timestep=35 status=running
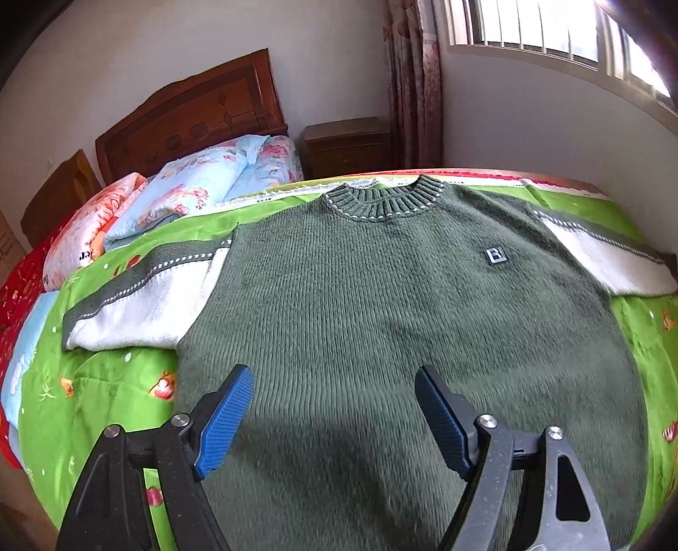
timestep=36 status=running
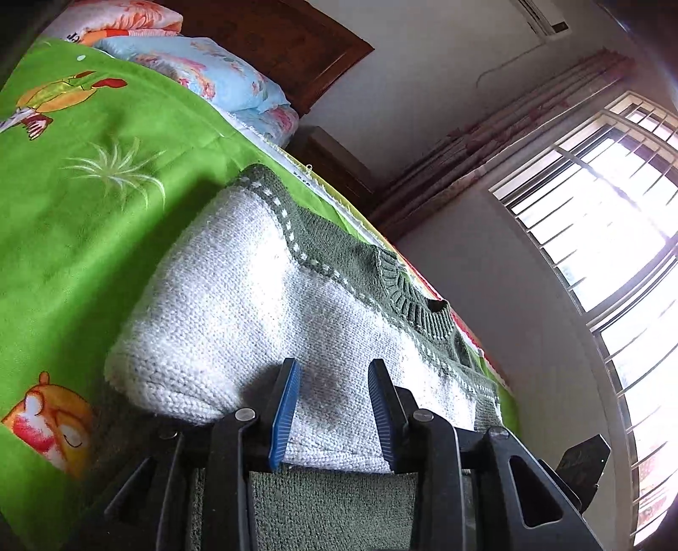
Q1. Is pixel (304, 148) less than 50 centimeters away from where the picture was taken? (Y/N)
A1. N

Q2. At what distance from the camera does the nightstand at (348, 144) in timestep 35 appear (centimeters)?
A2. 126

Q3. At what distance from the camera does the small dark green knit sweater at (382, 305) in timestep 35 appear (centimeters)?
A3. 20

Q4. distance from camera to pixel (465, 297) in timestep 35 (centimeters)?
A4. 19

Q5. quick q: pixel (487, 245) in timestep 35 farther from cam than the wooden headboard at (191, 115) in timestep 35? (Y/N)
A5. N

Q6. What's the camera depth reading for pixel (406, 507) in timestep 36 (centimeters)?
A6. 12

